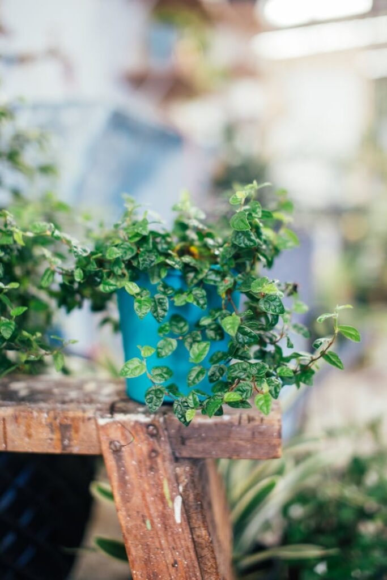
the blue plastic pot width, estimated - 12cm
